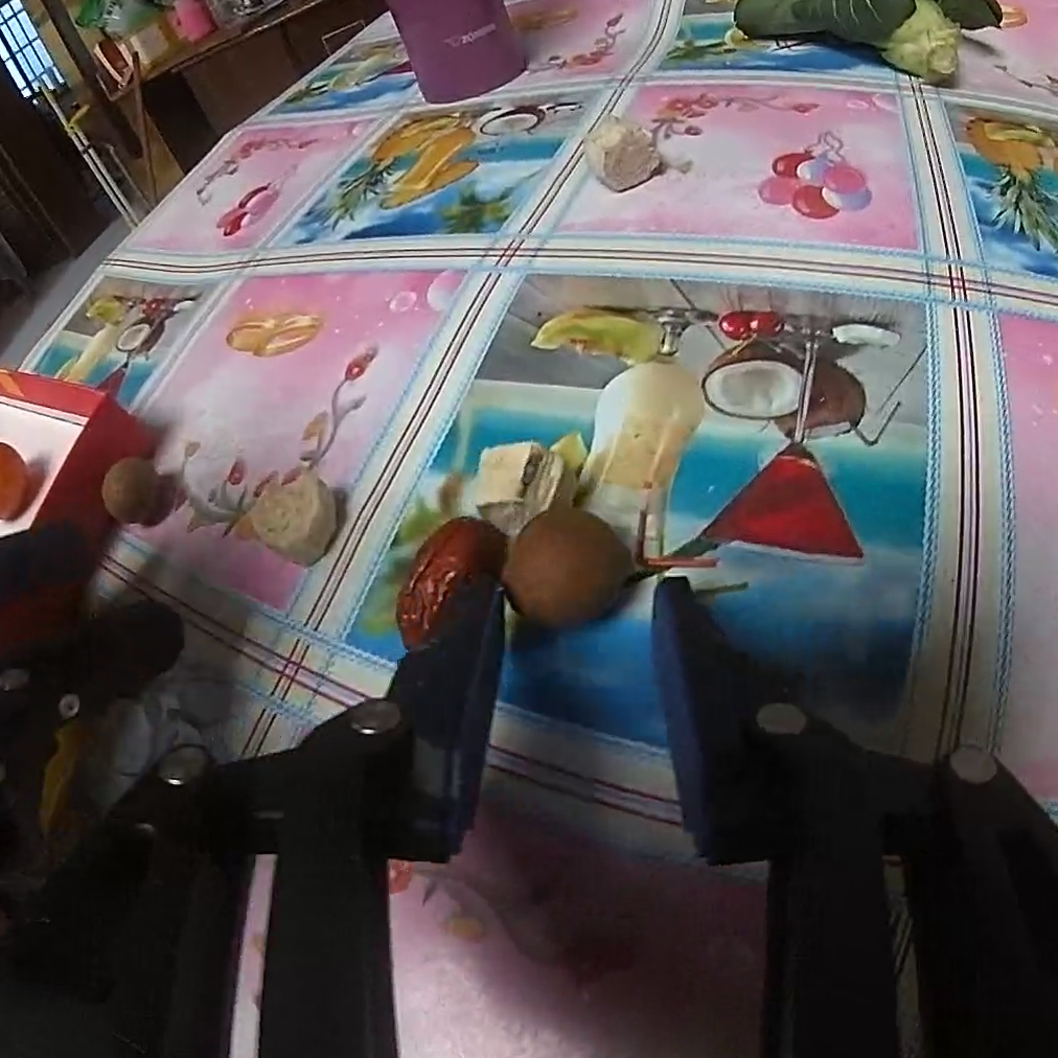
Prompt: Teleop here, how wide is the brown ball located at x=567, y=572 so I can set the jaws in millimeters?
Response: 23 mm

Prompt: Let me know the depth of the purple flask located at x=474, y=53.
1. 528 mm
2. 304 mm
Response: 2

